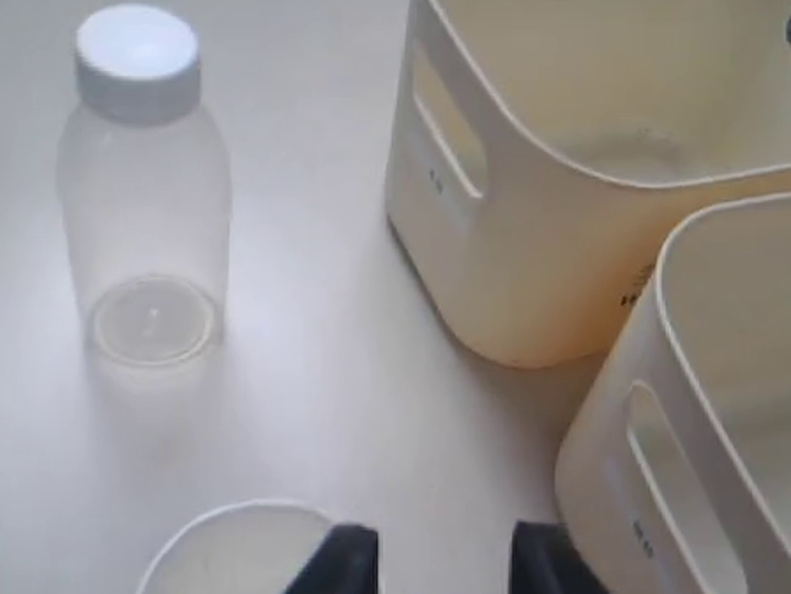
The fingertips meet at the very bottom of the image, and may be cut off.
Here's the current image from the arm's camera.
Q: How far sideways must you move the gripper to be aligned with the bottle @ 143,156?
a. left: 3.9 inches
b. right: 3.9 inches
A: a
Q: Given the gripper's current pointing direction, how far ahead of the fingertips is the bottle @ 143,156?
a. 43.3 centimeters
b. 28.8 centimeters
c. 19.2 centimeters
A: c
